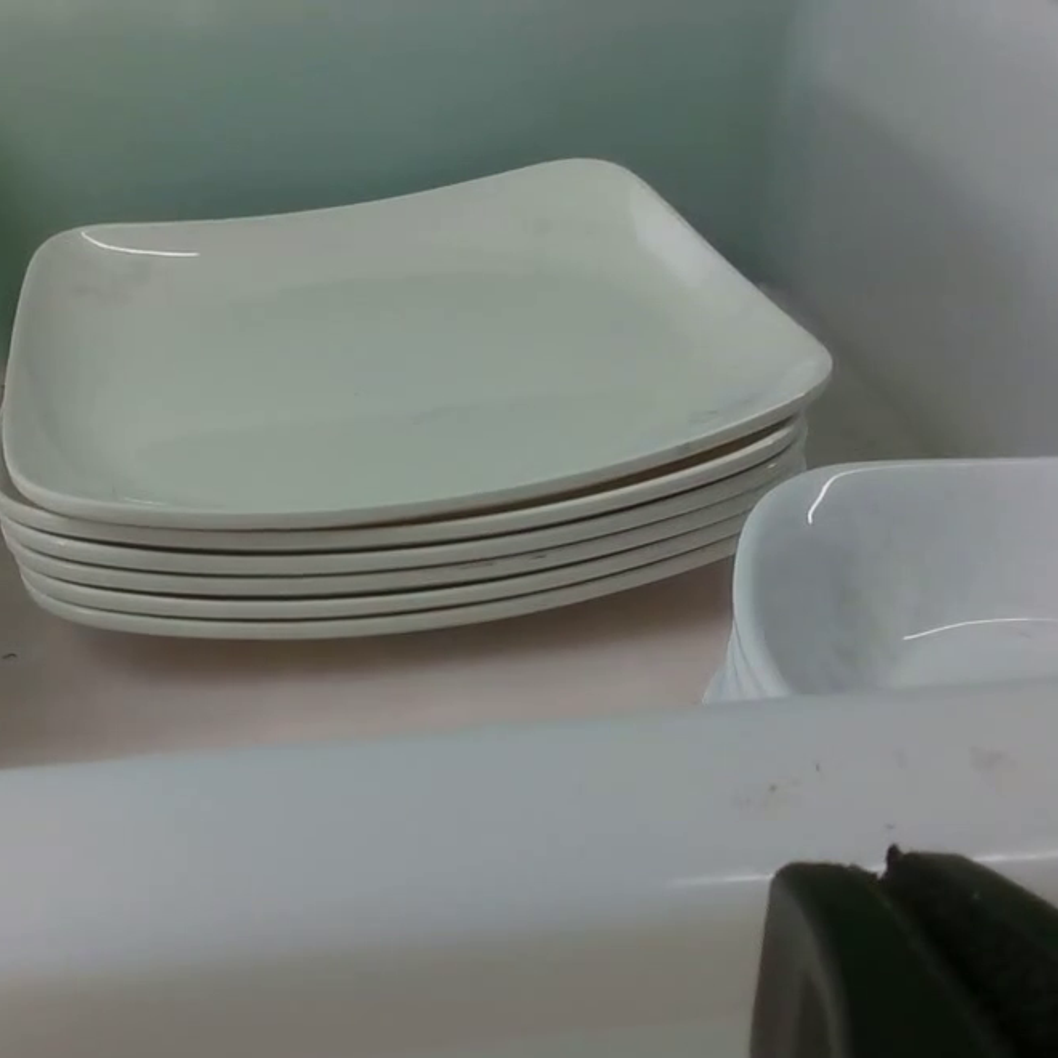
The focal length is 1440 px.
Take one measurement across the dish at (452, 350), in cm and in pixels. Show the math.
Physical span ≈ 23.5 cm
Opposite edges: (4, 408), (768, 301)
Apparent span = √((768 − 4)² + (408 − 301)²) = 771 px
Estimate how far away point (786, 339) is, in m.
0.417
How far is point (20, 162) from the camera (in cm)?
57.5
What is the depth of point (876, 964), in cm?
9.8
